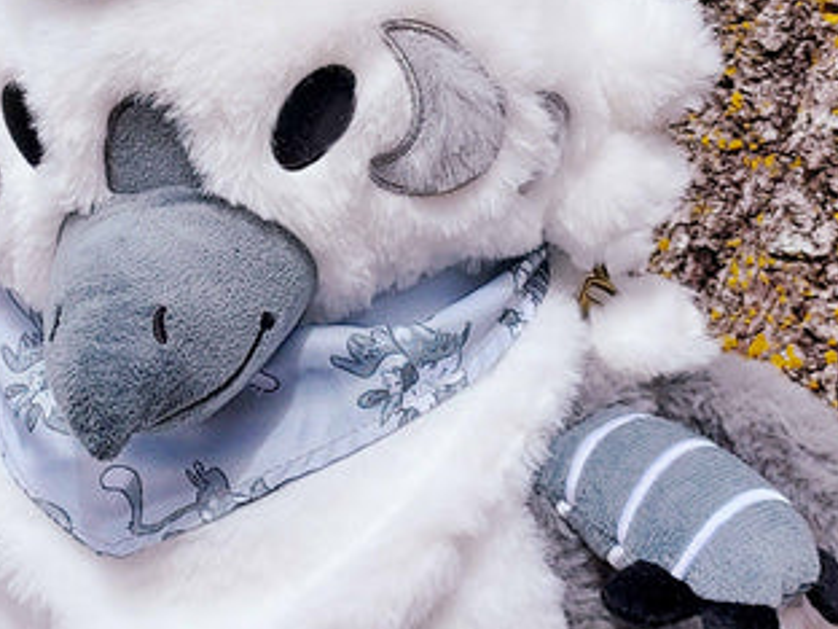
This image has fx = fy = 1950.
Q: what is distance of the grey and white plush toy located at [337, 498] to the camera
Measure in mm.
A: 427
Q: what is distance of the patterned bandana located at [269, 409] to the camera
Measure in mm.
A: 432
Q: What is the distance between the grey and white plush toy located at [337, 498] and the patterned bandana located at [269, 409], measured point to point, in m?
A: 0.024
